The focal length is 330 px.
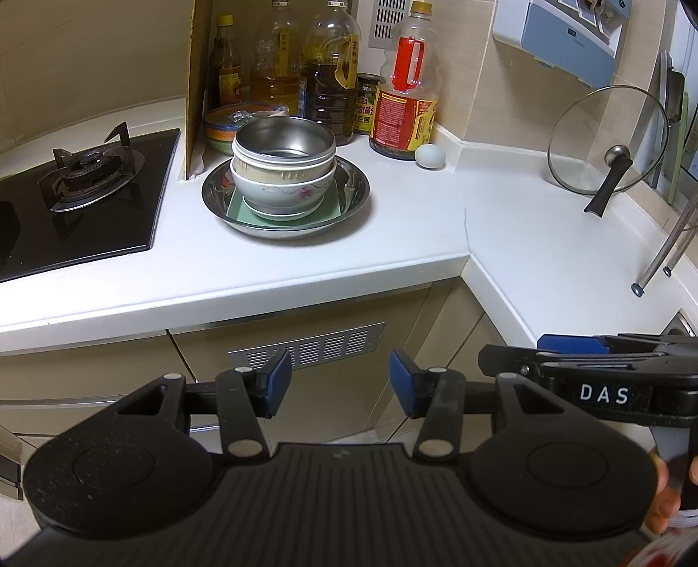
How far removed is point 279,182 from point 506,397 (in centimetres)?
29.9

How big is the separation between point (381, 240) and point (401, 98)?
0.882 ft

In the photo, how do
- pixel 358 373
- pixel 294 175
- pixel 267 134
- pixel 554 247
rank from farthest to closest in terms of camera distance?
pixel 358 373
pixel 554 247
pixel 267 134
pixel 294 175

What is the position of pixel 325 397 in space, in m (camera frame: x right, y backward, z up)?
(-0.031, -0.621, -0.239)

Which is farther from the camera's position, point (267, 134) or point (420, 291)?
point (420, 291)

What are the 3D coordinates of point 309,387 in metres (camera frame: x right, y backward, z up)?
(-0.055, -0.565, -0.199)

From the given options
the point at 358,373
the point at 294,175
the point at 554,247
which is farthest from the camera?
the point at 358,373

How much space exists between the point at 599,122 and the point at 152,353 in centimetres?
105.7

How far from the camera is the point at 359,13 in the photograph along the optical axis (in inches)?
19.50

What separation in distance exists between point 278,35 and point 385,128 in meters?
0.283

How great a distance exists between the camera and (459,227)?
1.396 ft

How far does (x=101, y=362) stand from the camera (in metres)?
0.341

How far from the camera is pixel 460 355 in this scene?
46.9cm

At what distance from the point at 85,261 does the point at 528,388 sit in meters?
0.443

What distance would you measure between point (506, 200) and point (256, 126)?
1.393 ft

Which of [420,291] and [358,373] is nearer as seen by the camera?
[420,291]

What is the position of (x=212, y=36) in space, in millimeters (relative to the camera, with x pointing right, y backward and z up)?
(-257, -486, 485)

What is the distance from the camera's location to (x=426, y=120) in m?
0.506

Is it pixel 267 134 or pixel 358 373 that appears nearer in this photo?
pixel 267 134

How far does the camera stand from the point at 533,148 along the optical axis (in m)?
0.581

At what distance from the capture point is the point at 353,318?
0.444m

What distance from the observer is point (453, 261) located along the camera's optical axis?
38.4 centimetres

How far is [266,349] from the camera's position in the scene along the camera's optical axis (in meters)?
0.434
